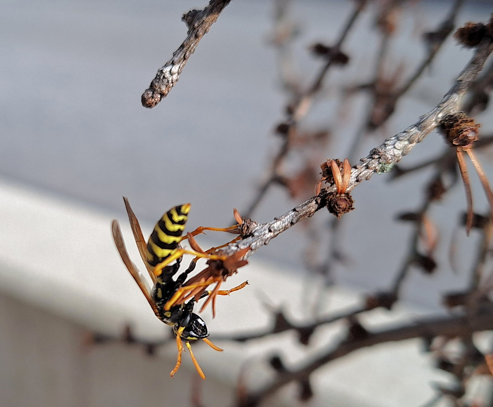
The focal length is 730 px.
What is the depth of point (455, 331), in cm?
9.5
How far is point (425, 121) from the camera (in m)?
0.054
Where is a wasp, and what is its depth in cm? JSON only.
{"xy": [166, 271], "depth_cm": 7.9}
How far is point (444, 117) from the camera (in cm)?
5.4
